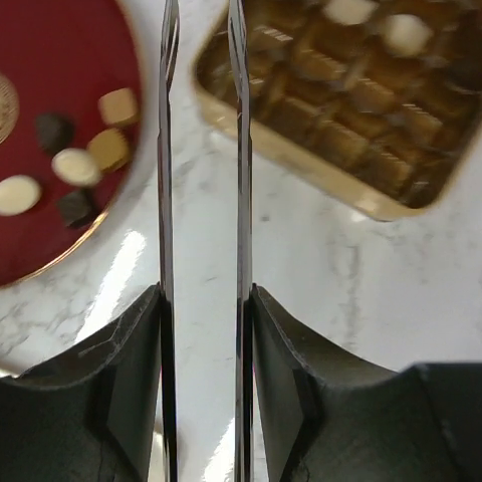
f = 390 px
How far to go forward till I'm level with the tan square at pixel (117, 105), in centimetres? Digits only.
19.6
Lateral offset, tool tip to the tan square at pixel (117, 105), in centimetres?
left 6.9
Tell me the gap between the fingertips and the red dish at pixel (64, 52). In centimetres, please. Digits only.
27.3
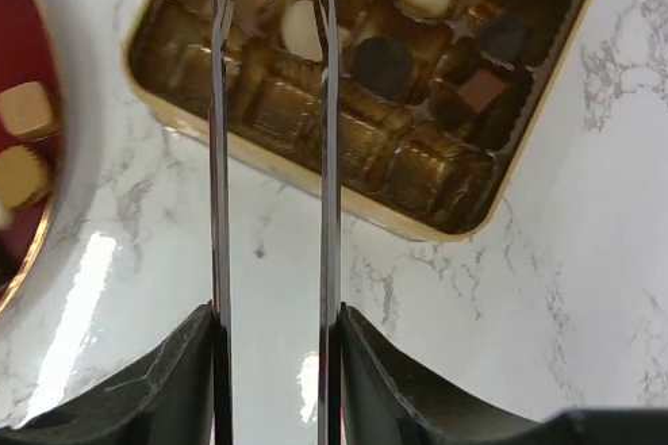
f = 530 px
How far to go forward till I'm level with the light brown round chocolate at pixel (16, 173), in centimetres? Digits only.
11.8
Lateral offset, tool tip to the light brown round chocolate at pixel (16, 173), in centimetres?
left 13.0
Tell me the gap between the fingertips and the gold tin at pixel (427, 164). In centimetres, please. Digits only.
17.3
